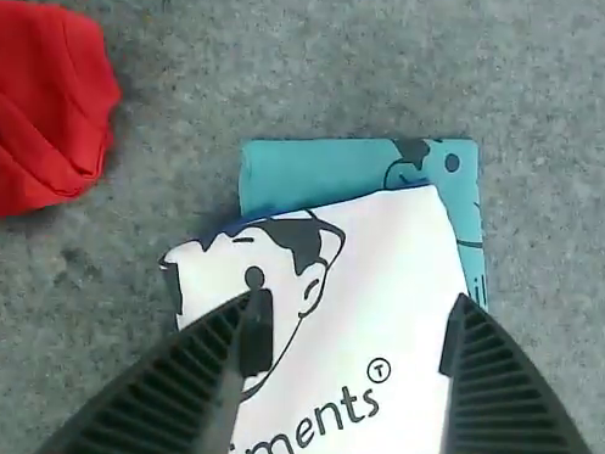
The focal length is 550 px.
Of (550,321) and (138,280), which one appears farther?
(550,321)

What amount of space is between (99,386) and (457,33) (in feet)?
1.00

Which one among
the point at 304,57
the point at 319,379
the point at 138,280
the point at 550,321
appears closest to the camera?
the point at 319,379

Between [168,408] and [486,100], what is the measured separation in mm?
333

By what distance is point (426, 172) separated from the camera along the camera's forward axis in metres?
0.33

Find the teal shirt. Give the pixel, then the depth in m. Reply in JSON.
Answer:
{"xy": [335, 167], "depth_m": 0.303}

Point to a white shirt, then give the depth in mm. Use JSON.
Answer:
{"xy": [359, 253], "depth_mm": 265}

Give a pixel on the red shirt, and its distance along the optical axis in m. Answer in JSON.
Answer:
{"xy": [20, 106], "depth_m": 0.261}

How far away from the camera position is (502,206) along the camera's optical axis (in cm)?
36.5

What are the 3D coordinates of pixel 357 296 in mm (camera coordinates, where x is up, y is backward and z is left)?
(-33, -260, -26)

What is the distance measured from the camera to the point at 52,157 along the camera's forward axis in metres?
0.26

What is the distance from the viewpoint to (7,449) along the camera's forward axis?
26.4 cm

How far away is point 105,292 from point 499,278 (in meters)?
0.24

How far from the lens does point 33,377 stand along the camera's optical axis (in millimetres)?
270

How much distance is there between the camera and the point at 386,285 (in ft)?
0.87

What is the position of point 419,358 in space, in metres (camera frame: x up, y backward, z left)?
(-0.063, -0.266, -0.056)

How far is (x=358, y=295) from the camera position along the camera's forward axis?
260 mm

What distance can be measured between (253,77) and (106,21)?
83 millimetres

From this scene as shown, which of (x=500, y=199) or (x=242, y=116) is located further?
(x=500, y=199)

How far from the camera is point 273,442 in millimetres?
244
